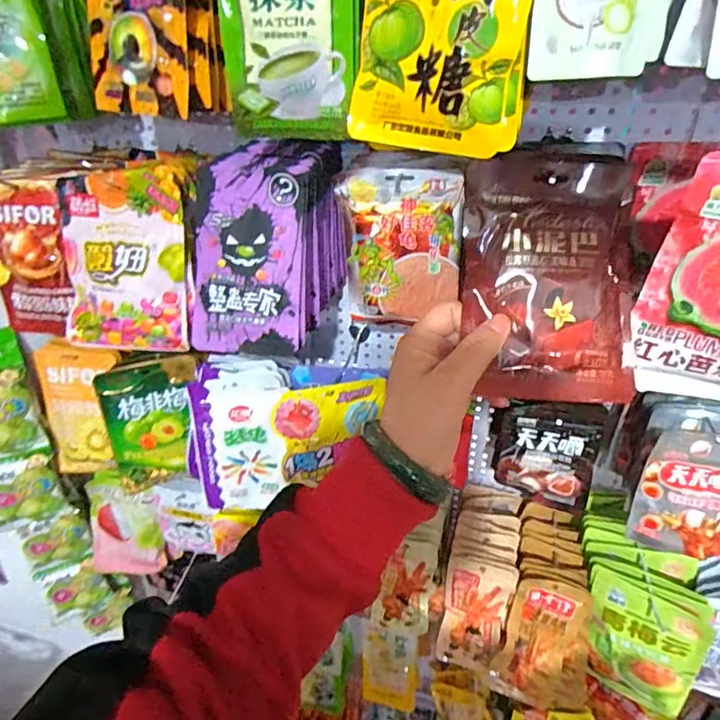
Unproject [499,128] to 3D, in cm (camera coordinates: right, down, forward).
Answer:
(9.5, -15.9, 34.2)

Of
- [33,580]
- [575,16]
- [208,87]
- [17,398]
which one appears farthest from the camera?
[33,580]

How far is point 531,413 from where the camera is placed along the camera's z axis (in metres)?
0.509

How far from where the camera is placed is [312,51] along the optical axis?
0.353m

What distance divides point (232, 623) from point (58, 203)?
15.90 inches

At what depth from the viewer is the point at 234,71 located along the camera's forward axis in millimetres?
374

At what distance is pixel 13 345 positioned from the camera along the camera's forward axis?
593 millimetres

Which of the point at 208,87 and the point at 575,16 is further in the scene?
the point at 208,87

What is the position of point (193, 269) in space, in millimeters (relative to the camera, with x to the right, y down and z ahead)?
(-153, -84, 459)

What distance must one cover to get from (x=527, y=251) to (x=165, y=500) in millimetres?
585

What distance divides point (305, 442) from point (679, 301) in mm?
365

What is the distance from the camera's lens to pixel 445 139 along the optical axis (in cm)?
35.1

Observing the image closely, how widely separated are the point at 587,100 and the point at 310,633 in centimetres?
46.8

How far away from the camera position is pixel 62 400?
62.3 centimetres

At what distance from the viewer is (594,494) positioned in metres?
0.651

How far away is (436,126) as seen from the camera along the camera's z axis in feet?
1.133

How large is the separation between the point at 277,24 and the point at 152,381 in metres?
0.397

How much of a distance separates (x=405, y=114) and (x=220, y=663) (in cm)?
37.1

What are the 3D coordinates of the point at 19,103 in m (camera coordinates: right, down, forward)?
(-0.273, -0.206, 0.391)

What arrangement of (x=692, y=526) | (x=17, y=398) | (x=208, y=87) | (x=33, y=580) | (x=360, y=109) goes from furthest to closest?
(x=33, y=580)
(x=17, y=398)
(x=692, y=526)
(x=208, y=87)
(x=360, y=109)

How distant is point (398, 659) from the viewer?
0.782 m

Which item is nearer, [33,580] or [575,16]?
[575,16]

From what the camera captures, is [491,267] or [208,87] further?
[208,87]
